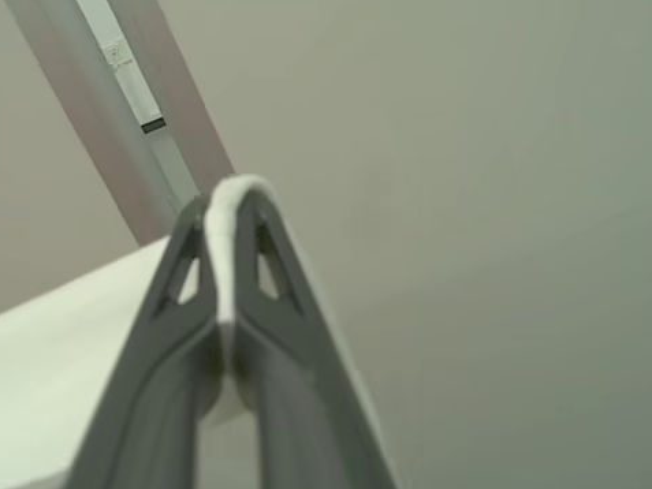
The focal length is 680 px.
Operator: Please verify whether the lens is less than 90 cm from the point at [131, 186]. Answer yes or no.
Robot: Yes
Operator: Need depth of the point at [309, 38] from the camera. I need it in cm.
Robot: 40.2 cm.
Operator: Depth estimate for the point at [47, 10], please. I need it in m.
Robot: Its depth is about 0.380 m.
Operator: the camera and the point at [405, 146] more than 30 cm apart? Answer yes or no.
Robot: Yes
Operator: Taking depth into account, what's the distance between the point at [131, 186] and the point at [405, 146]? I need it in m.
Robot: About 0.180 m, straight-line.
